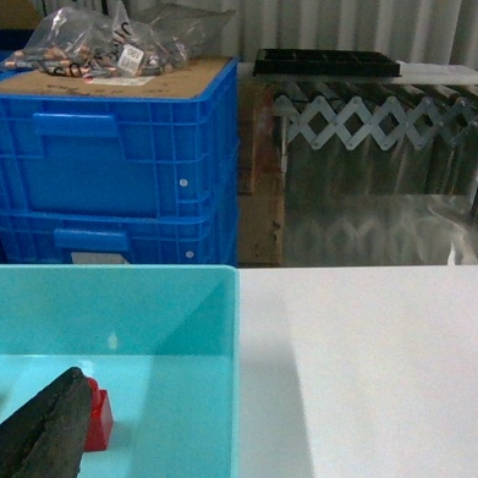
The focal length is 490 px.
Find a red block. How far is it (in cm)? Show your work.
Position in the image: (100, 422)
Endpoints: (98, 450), (100, 389)
Span in the image = sqrt((100 - 98)**2 + (450 - 389)**2) = 61 px
Physical span ~ 4.7 cm
Distance from the camera = focal length * physical span / span in the image = 490 * 4.7 / 61 = 37.8 cm
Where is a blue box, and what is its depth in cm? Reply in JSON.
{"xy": [128, 157], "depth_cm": 63.1}
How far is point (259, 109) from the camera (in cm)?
105.6
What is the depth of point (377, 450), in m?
0.401
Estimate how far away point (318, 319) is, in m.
0.553
